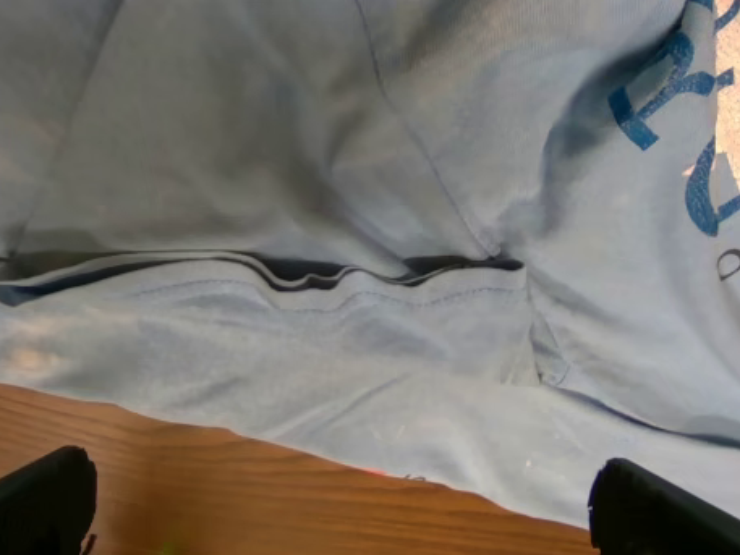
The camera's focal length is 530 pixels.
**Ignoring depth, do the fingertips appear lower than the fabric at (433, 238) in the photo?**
yes

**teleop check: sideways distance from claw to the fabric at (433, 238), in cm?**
right 3.3 cm

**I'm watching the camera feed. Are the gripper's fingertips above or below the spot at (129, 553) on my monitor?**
above

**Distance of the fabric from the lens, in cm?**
19.9 cm

